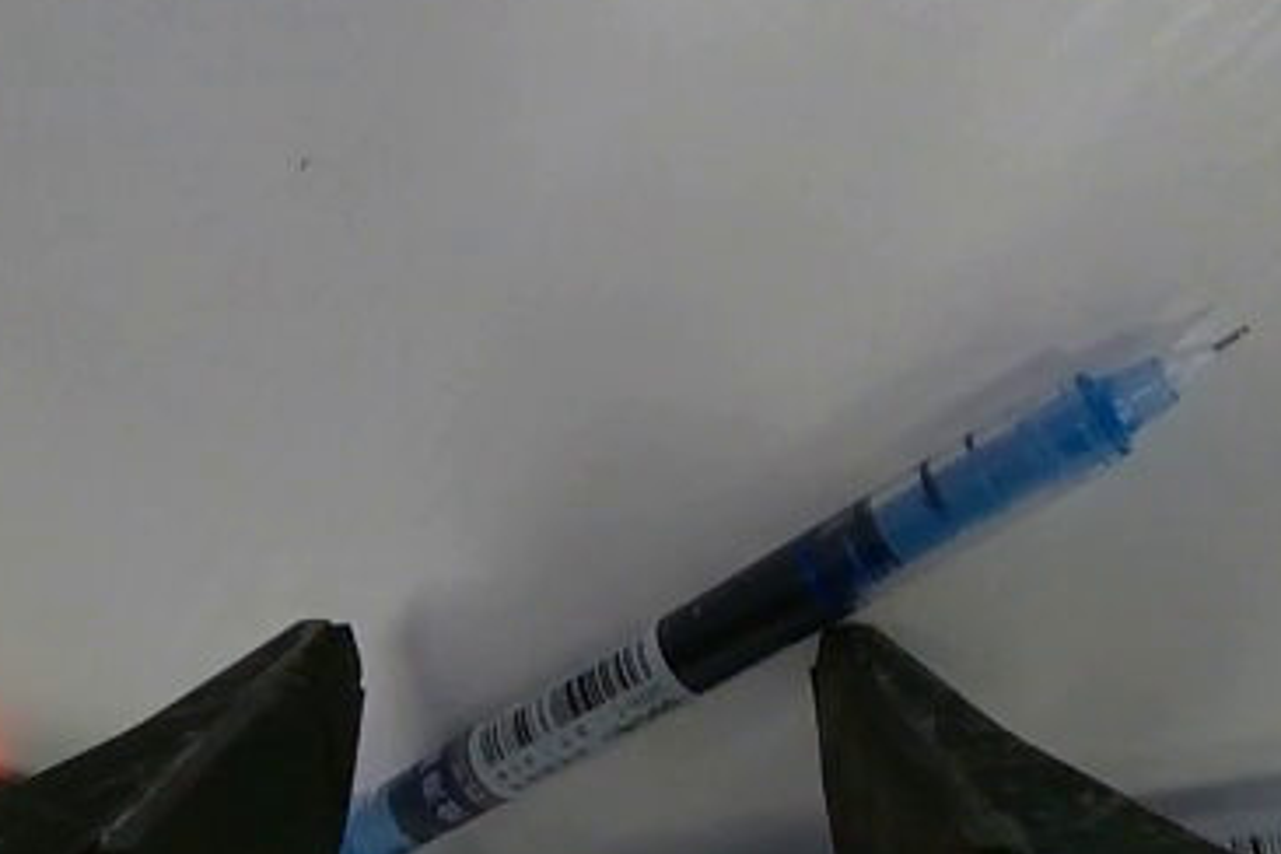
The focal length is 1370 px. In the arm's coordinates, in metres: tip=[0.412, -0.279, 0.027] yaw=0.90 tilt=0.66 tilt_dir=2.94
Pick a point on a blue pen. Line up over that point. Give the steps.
Blue pen: pixel (803, 586)
Where the gripper would land: (601, 620)
Gap right in the image ~ 0.025 m
Gap up in the image ~ 0.009 m
Image right, in the arm's axes = (cos(yaw), sin(yaw)) = (cos(0.90), sin(0.90)) = (0.622, 0.783)
Image up, in the arm's axes = (-sin(yaw), cos(yaw)) = (-0.783, 0.622)
Move = gap right * image right + gap up * image up = 0.025 * (0.622, 0.783) + 0.009 * (-0.783, 0.622) = (0.009, 0.025) m
Goal = tip + move = (0.412, -0.279) + (0.009, 0.025) = (0.421, -0.254) m
Distance to move = sqrt(0.009**2 + 0.025**2) = 0.027 m
Lined up already (within 0.02 m)? 0.027 >= 0.02, so no
